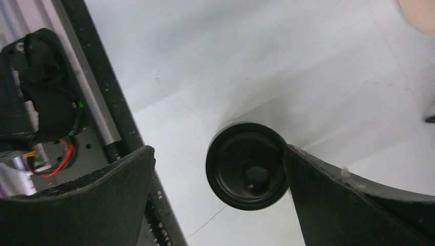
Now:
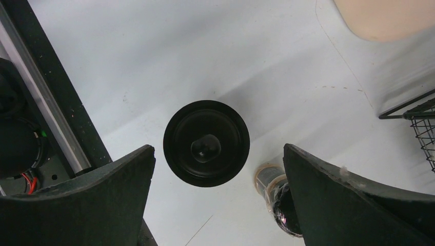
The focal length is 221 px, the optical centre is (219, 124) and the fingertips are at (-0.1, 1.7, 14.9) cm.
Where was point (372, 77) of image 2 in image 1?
[424, 75]
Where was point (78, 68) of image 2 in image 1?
[115, 43]
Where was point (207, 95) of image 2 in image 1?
[240, 80]
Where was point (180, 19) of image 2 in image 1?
[218, 0]
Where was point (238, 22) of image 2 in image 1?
[279, 6]
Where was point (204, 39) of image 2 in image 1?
[241, 23]
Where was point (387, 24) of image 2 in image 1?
out of view
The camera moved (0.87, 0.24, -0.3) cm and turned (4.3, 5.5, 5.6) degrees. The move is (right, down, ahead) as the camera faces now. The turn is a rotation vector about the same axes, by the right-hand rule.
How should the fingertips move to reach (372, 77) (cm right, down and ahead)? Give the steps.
Match in image 1: (424, 75)
Lens distortion: small
With the camera's turn undone = (424, 75) rotated by (-4.3, -5.5, -5.6) degrees = (381, 78)
Shift in x = 381 − 372 = 9 px, too small to triangulate
Depth ≈ 27.3 cm
Right of the camera ≈ 19.2 cm
Down from the camera ≈ -5.9 cm
Offset = (right, down, depth) − fingertips = (19.2, -5.9, 27.3) − (-0.1, 1.7, 14.9) = (19.3, -7.6, 12.4) cm
If I closed now, would that point be between the fingertips? no
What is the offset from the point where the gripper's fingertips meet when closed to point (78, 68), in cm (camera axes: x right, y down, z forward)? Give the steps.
Match in image 1: (115, 43)
Lens distortion: small
With the camera's turn undone = (115, 43) rotated by (-4.3, -5.5, -5.6) degrees = (84, 69)
Shift in x = 84 − 78 = 6 px, too small to triangulate
Depth ≈ 25.9 cm
Right of the camera ≈ -16.7 cm
Down from the camera ≈ -6.6 cm
Offset = (right, down, depth) − fingertips = (-16.7, -6.6, 25.9) − (-0.1, 1.7, 14.9) = (-16.6, -8.3, 11.0) cm
If I closed now, would that point be between the fingertips? no
